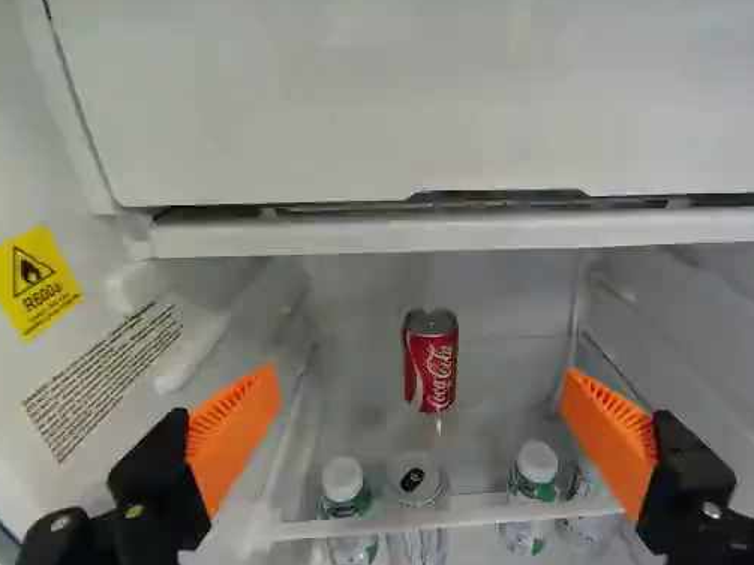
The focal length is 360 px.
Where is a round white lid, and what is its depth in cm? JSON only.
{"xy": [535, 459], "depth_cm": 37.1}
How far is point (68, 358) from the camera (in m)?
0.138
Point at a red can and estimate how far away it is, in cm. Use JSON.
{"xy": [429, 336], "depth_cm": 36.8}
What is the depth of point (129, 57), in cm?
12.3
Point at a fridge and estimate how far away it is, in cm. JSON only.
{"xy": [732, 310], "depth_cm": 28.0}
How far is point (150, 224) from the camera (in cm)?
16.0
